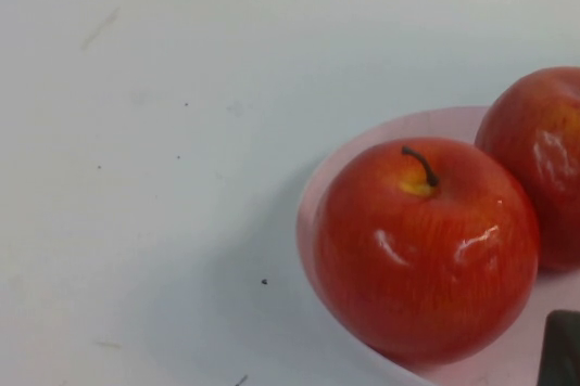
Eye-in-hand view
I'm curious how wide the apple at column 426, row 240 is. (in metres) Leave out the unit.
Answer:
0.075
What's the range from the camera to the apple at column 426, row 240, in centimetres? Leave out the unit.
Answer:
20.1
